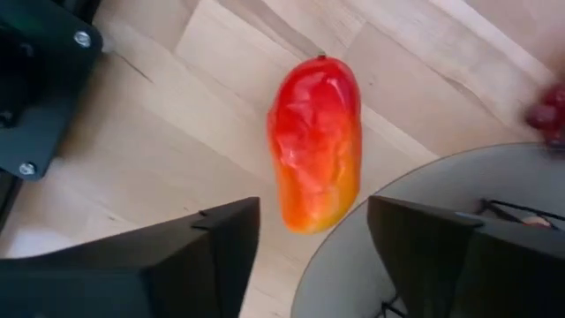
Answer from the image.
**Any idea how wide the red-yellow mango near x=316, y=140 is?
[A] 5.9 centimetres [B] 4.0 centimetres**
A

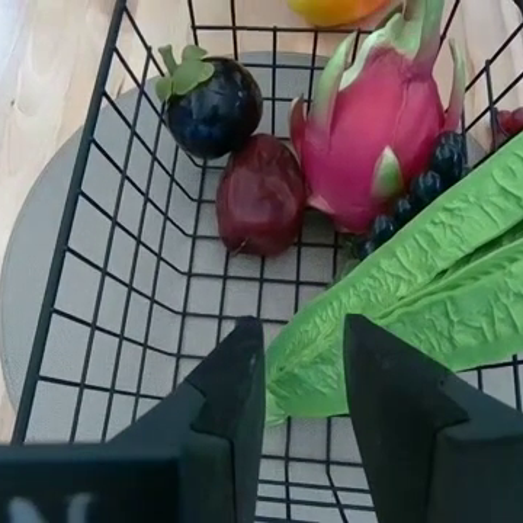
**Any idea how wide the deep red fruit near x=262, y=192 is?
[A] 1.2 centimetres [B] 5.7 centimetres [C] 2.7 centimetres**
B

